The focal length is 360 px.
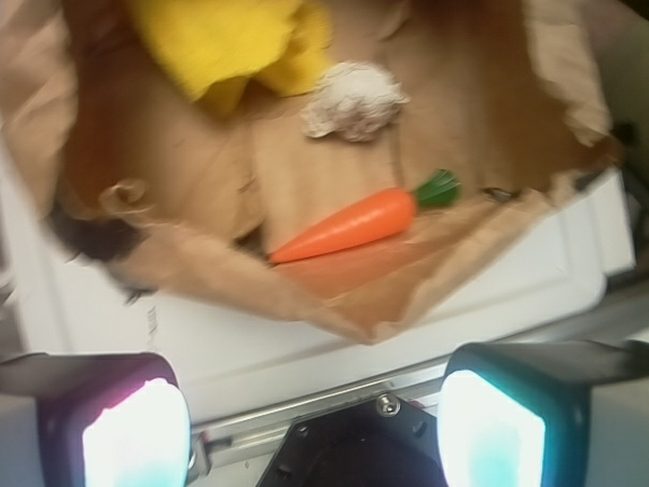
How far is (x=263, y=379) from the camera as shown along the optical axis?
0.783 feet

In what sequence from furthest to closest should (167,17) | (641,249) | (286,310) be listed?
(641,249), (167,17), (286,310)

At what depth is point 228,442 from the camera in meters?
0.232

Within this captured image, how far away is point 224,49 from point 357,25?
0.114 meters

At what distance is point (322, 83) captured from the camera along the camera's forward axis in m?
0.224

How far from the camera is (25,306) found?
21.4 centimetres

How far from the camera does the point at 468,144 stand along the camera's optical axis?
0.261 meters

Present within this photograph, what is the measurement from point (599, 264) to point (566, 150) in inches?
6.04

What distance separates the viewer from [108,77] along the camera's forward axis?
0.226m

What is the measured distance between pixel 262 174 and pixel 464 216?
13.9cm

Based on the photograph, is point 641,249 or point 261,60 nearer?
point 261,60

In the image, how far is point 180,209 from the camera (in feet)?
0.769

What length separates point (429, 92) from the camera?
261 mm

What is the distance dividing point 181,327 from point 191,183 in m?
0.097

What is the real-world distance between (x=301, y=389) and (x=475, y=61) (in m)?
0.258

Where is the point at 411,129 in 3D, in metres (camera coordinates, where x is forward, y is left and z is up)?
(0.258, -0.062, 0.081)

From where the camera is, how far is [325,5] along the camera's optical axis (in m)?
0.253

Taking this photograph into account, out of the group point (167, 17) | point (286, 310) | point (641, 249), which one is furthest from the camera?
point (641, 249)

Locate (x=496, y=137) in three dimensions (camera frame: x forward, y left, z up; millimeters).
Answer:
(247, -118, 73)

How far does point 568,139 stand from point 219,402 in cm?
25.5

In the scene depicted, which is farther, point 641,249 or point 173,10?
point 641,249

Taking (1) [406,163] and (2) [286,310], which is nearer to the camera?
(2) [286,310]

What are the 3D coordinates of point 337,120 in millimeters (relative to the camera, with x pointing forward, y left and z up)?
(229, -9, 79)
